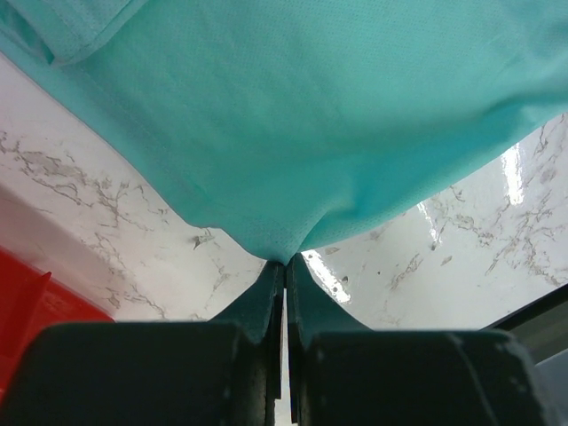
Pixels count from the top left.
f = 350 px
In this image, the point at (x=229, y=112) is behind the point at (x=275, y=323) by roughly 9 centimeters.
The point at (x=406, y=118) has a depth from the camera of 19 centimeters.
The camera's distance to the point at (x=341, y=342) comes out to 3 centimeters.
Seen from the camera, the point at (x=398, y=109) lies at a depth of 19 centimeters.
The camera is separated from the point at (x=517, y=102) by 20 centimeters.
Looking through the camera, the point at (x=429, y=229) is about 25 centimeters away.
